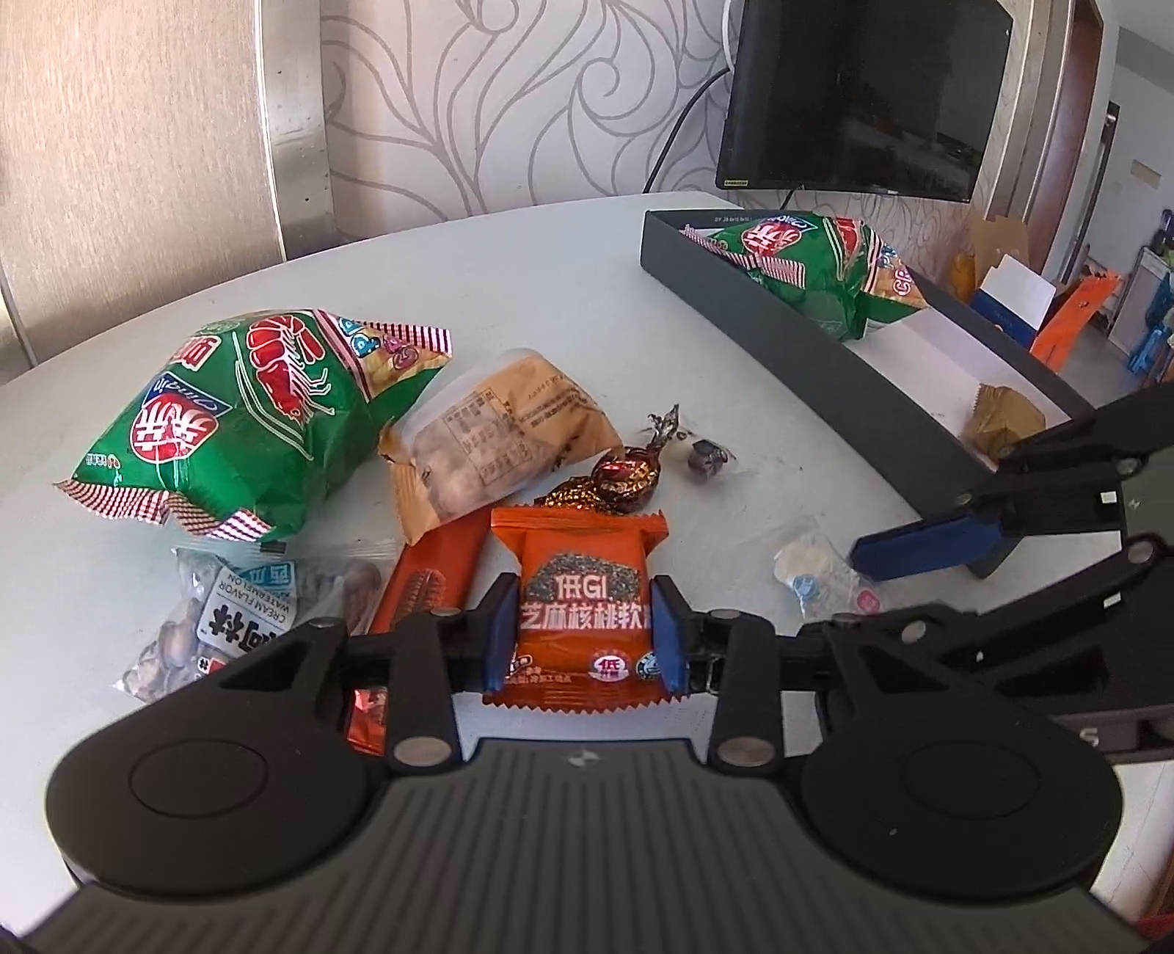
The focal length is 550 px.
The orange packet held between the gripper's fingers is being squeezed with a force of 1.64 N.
Which is the more distant of the orange snack packet at (584, 588) and the tan biscuit packet at (500, 439)? Tell me briefly.
Answer: the tan biscuit packet
Set the gripper width for the tan biscuit packet at (500, 439): how wide is it in centimetres? Roughly is fine. Tell me briefly.
Answer: Approximately 5 cm.
So how long's the tan biscuit packet at (500, 439) in centimetres? Roughly is fine. Tell me briefly.
Answer: Looks like 7 cm.
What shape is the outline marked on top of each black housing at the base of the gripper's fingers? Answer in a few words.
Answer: Round, like a circle
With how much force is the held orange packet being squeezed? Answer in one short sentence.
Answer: It is being squeezed with a force of 1.64 N.
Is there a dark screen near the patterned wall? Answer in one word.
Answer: Yes
How far off is the red-orange bar at (426, 580) from whoever took this picture in centimetres? Roughly is fine. Tell me briefly.
Answer: Estimated at 16 cm.
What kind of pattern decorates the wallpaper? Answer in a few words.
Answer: Grey swirling, curling lines
